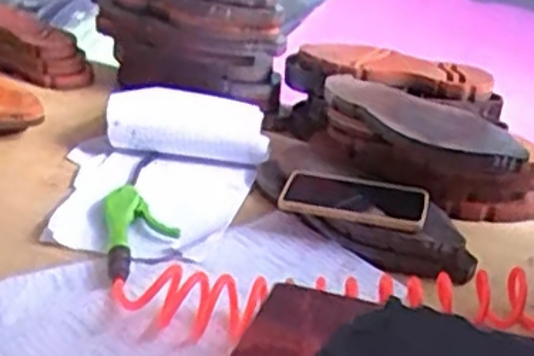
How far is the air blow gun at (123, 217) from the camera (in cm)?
90.1
